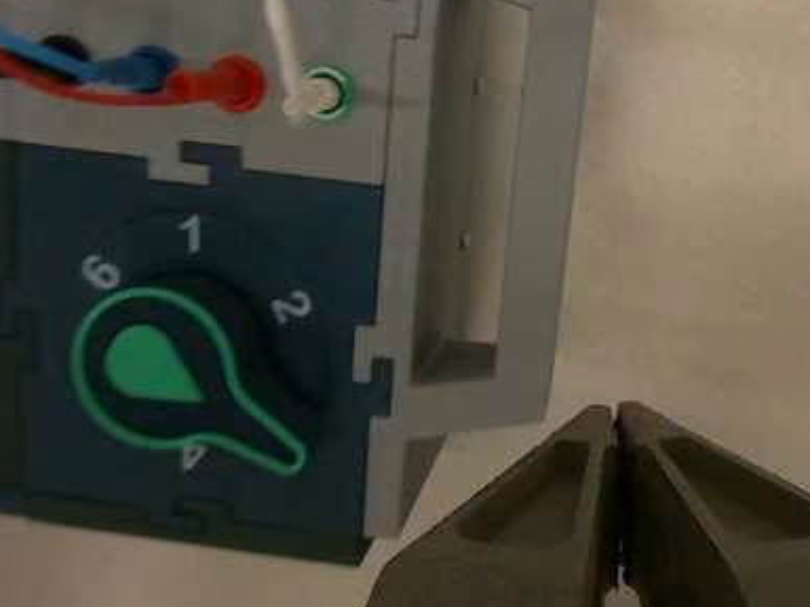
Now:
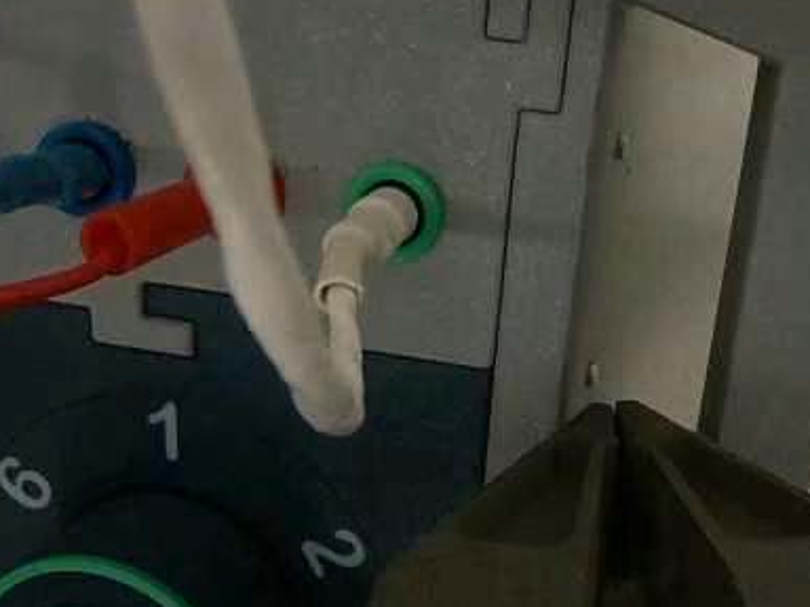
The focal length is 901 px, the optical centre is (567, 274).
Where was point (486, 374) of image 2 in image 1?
[379, 190]
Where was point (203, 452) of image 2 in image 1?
[214, 246]
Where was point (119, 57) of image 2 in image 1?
[172, 9]
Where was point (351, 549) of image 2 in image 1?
[302, 303]
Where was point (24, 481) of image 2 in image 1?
[101, 271]
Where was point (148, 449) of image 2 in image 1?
[180, 245]
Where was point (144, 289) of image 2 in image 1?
[182, 145]
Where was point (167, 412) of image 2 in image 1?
[193, 221]
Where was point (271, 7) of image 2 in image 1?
out of view
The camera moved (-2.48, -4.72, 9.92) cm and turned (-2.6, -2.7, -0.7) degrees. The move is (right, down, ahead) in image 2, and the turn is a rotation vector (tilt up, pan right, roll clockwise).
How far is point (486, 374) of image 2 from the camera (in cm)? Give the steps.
Match in image 1: (379, 190)
Lens distortion: small
Without the rotation = (379, 190) rotated by (2.6, 2.7, 0.7) degrees = (423, 147)
Shift in y = 147 - 374 = -227 px
Pixels from centre = 147 - 274 = -127 px
Depth = (focal length * move down - pixels from centre * move ahead) / shift = (901 * (-4.72) - (-127) * 9.92) / (-227) = (-4252.72 - (-1259.84)) / (-227) = -2992.88 / (-227) = 13.2 cm
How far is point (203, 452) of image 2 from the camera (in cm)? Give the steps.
Match in image 1: (214, 246)
Lens distortion: small
Without the rotation = (214, 246) rotated by (2.6, 2.7, 0.7) degrees = (262, 202)
Shift in y = 202 - 452 = -250 px
Pixels from centre = 202 - 274 = -72 px
Depth = (focal length * move down - pixels from centre * move ahead) / shift = (901 * (-4.72) - (-72) * 9.92) / (-250) = (-4252.72 - (-714.24)) / (-250) = -3538.48 / (-250) = 14.2 cm
